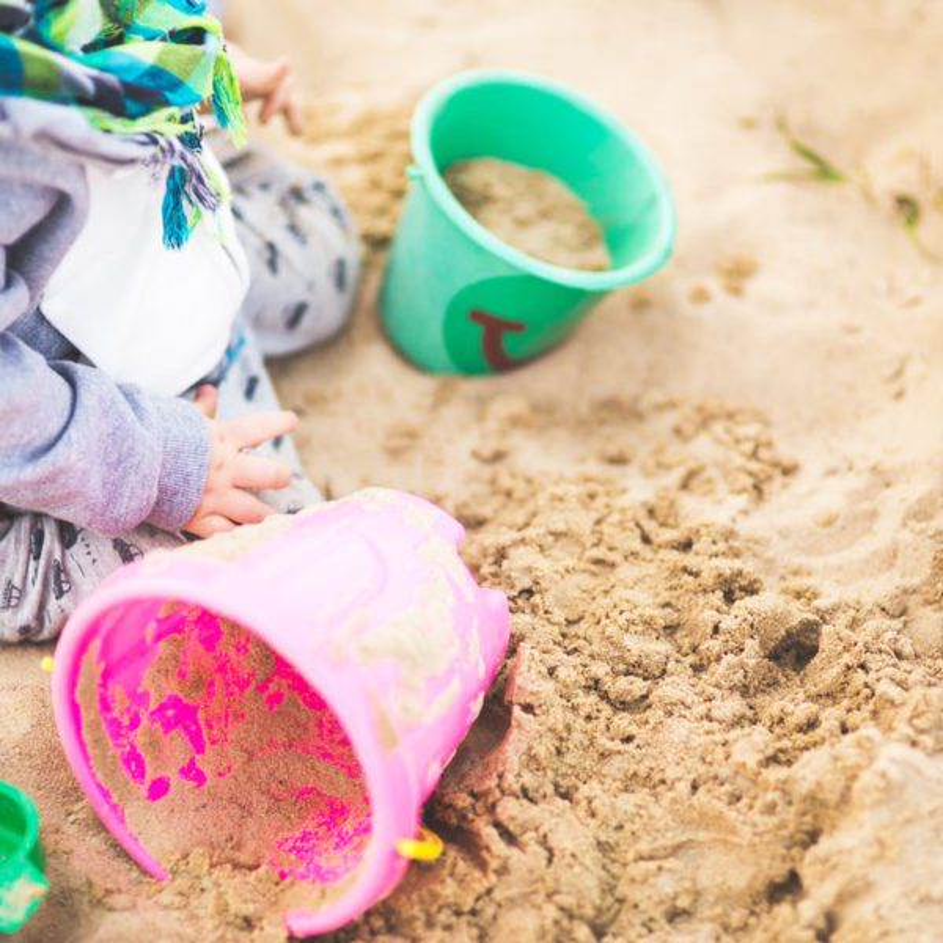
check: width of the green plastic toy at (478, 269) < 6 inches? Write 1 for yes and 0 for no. 0
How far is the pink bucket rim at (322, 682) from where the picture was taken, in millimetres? Around 742 millimetres.
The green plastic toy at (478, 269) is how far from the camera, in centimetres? I'd estimate 100.7 centimetres.
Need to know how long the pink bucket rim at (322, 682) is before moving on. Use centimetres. 19.6 centimetres.
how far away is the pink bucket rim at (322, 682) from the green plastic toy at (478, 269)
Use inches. 13.9 inches
